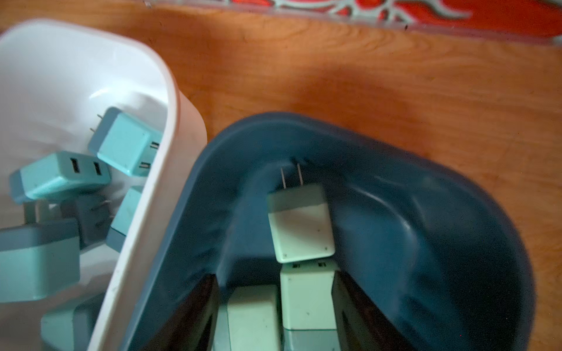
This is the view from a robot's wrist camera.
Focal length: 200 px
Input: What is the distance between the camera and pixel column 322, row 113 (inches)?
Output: It's roughly 6.4in from the lens.
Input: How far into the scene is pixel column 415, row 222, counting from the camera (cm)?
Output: Roughly 13.7cm.
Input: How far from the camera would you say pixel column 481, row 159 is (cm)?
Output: Roughly 14.3cm.
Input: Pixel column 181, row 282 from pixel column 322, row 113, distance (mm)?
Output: roughly 151mm
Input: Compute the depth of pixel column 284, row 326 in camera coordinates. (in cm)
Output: Around 12.7cm.
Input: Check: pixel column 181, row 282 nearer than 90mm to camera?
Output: No.
